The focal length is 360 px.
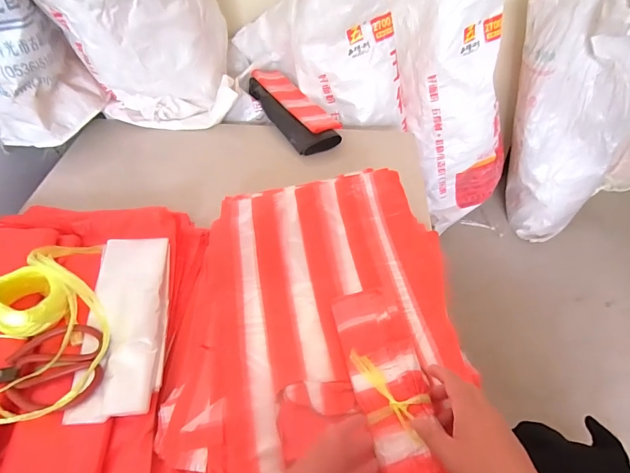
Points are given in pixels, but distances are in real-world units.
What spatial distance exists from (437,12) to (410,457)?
2.850 feet

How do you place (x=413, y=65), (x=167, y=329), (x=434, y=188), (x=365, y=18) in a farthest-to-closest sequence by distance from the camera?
(x=434, y=188)
(x=413, y=65)
(x=365, y=18)
(x=167, y=329)

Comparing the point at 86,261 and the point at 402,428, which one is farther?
the point at 86,261

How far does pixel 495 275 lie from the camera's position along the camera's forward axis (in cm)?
110.4

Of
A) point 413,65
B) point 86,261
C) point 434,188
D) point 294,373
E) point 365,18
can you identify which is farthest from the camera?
point 434,188

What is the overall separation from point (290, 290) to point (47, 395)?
336mm

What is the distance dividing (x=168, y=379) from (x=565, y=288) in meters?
1.144

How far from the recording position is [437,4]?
808 millimetres

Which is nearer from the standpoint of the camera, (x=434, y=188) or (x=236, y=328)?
(x=236, y=328)

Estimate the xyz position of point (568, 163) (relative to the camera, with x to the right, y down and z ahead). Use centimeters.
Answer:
(71.3, -20.5, 102.3)

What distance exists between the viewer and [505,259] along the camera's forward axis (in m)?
1.138

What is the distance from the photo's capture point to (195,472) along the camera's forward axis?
0.415 m

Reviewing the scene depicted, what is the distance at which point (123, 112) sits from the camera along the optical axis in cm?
81.9

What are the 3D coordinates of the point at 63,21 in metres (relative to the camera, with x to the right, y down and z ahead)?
(-0.459, -0.392, 0.664)

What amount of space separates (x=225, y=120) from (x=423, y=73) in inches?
19.79

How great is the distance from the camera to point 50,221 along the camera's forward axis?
618 millimetres

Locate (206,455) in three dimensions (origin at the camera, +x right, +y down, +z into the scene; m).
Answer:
(-0.123, 0.247, 0.411)

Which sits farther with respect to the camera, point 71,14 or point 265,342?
point 71,14

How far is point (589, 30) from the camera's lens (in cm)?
80.9

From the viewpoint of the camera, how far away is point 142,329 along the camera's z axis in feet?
1.634

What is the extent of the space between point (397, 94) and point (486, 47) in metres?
0.227

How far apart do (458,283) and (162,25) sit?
97.5 centimetres

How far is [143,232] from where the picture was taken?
61.9 cm
